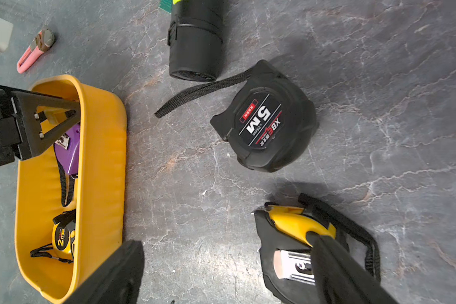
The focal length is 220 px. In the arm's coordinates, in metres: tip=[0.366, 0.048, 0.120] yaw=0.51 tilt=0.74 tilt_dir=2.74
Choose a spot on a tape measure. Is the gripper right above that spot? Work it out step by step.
Tape measure: pixel (268, 123)
Spot straight below the gripper: (283, 213)
Gap right in the picture: about -0.004 m
Gap up in the picture: about 0.062 m
Picture right, in the arm's axes = (cos(yaw), sin(yaw)) = (cos(0.51), sin(0.51)) = (0.873, 0.488)
Picture up, in the arm's axes = (-sin(yaw), cos(yaw)) = (-0.488, 0.873)
Move = gap right * picture right + gap up * picture up = -0.004 * (0.873, 0.488) + 0.062 * (-0.488, 0.873) = (-0.034, 0.052) m
Target = tip + move = (0.366, 0.048) + (-0.034, 0.052) = (0.332, 0.100) m
Length of the move = sqrt((-0.034)^2 + 0.052^2) = 0.062 m
Lined up (within 0.02 m)? 0.062 >= 0.02, so no
